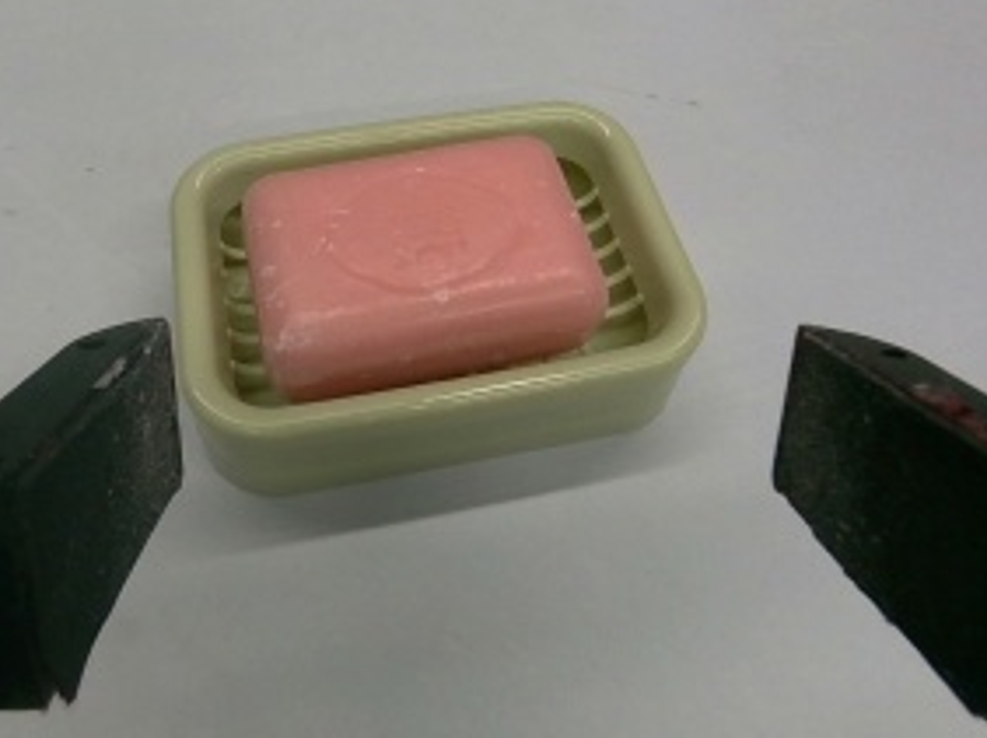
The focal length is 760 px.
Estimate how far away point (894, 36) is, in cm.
27.4
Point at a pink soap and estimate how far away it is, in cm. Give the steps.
Position in the image: (421, 253)
Edge pixels: (256, 293), (584, 238)
Size in pixels = √((584 - 256)² + (293 - 238)²) = 333 px
Real size ≈ 7.4 cm
Depth = focal length × real size / size in pixels = 760 × 7.4 / 333 = 16.9 cm
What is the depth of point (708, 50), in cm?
26.7
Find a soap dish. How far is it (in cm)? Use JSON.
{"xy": [285, 449], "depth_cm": 16.4}
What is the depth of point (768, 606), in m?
0.174
